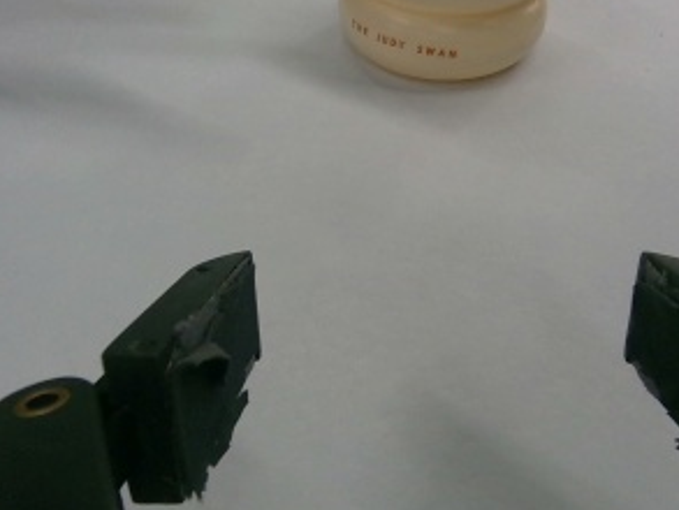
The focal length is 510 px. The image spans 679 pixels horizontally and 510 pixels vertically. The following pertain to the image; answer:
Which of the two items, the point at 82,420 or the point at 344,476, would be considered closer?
the point at 82,420

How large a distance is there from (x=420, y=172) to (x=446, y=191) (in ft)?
0.046

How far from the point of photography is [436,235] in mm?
181

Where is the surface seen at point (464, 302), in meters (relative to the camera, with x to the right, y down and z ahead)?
(0.041, 0.016, 0.163)

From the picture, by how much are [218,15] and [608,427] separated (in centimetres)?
27.9

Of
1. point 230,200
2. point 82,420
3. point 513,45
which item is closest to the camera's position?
point 82,420

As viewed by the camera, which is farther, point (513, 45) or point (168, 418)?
point (513, 45)

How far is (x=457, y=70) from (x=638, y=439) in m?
0.167

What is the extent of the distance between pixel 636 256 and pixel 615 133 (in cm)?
6.9

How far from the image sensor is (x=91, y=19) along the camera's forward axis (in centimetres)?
29.2

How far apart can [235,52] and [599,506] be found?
250 millimetres

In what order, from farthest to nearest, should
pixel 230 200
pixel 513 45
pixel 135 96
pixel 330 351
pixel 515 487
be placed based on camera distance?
pixel 135 96 → pixel 513 45 → pixel 230 200 → pixel 330 351 → pixel 515 487

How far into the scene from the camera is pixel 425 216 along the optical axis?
0.187 m

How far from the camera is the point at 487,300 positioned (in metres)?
0.163

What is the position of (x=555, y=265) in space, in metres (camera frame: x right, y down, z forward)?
(0.076, 0.004, 0.169)

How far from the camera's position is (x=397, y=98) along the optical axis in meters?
0.233

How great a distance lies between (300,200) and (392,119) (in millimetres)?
62

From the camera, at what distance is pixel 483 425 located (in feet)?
0.452

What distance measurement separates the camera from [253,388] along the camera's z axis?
15.0cm

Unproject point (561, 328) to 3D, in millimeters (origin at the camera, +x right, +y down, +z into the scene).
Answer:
(71, 23, 154)

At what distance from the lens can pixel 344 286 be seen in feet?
0.559

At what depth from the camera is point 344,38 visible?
10.53 inches

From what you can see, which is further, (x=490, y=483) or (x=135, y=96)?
(x=135, y=96)
